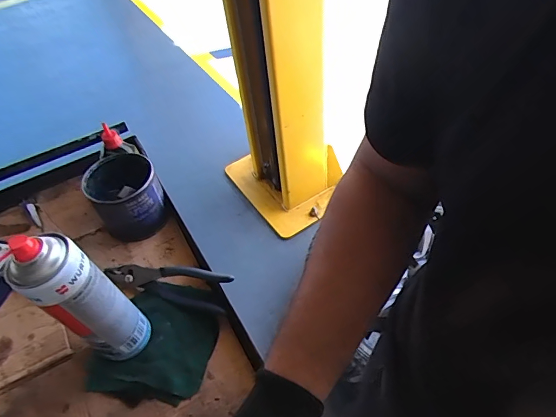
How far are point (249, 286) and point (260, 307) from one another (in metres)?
0.094

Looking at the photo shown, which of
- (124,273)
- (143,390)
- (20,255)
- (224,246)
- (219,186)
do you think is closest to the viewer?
(20,255)

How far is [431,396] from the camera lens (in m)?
0.474

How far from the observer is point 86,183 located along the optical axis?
2.107 feet

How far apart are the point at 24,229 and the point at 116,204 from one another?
0.219 metres

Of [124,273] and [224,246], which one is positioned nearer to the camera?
[124,273]

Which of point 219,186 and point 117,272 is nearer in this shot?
point 117,272

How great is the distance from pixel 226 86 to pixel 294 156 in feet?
4.082

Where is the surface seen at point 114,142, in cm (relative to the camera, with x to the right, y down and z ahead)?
(-24.9, -10.1, 65.8)

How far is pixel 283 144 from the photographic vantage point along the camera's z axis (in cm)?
144.4

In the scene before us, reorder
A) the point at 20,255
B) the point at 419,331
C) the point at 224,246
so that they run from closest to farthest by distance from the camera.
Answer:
the point at 20,255 → the point at 419,331 → the point at 224,246

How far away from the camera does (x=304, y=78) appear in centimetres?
132.7

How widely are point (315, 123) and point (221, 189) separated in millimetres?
532

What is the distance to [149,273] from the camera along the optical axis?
0.609m

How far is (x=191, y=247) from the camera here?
2.203 feet

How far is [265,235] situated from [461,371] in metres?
1.255

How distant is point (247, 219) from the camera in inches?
67.91

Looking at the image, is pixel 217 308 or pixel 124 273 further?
pixel 124 273

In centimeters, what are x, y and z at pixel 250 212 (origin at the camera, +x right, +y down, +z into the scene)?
(-11.0, 1.6, 174.2)

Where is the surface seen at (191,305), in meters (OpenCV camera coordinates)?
(-0.114, 0.128, 0.567)

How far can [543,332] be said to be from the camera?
0.486 m

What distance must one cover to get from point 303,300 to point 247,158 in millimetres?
1545

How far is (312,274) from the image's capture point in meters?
0.386
